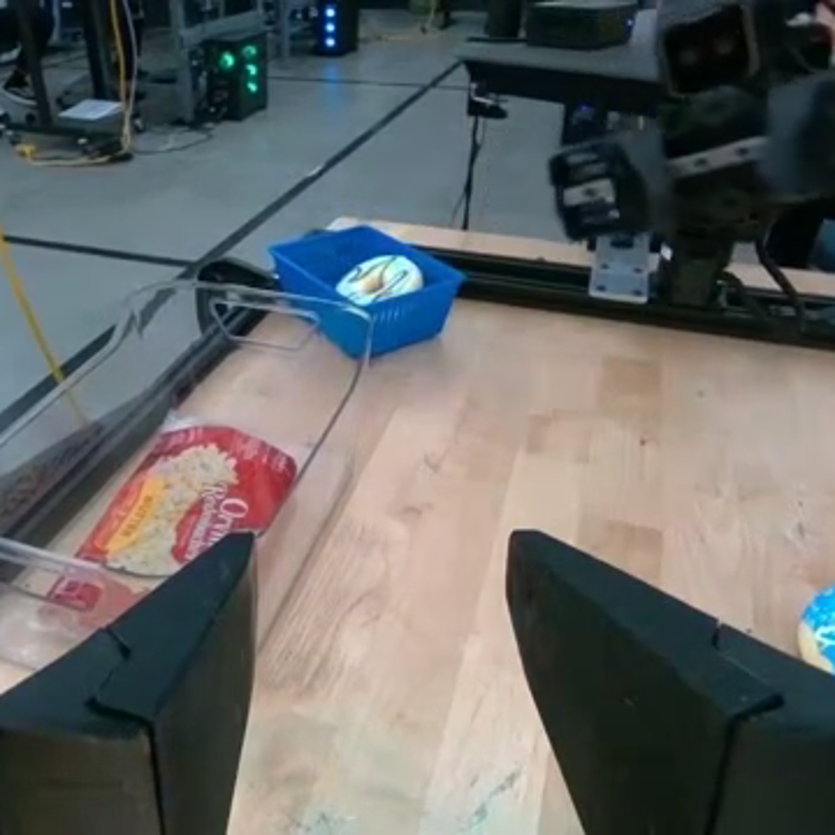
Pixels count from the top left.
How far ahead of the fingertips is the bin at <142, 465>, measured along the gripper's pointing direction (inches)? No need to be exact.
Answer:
approximately 14 in
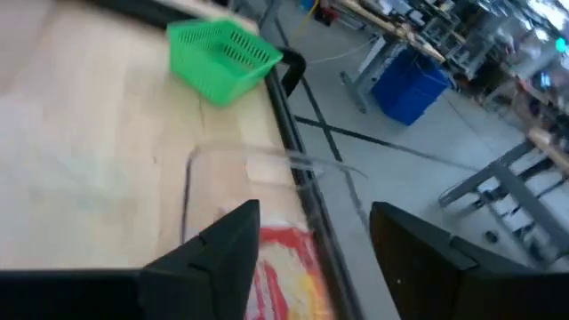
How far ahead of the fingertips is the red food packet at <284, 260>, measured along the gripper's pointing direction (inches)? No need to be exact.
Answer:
approximately 5 in
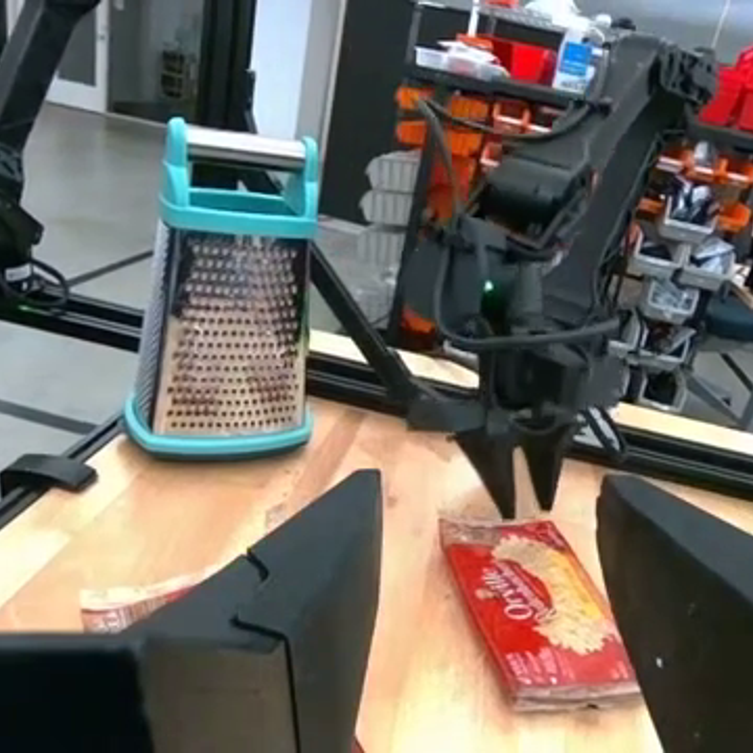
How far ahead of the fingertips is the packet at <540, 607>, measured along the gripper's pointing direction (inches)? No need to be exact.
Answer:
approximately 11 in
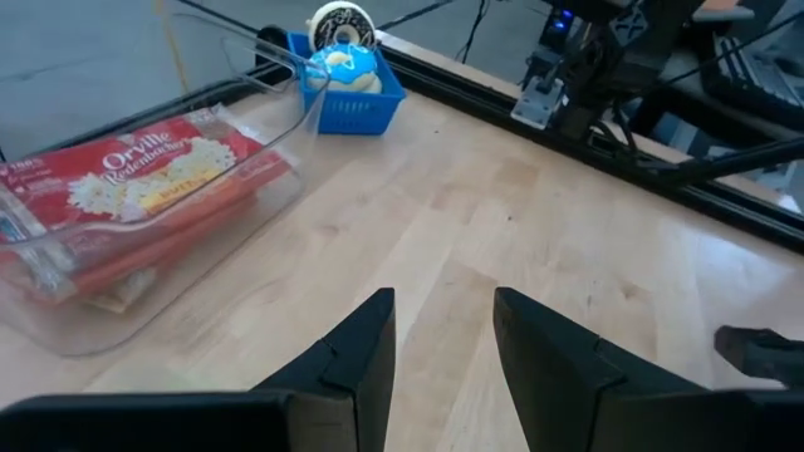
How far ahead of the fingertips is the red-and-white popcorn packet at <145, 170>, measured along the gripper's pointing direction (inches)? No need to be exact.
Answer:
approximately 7 in
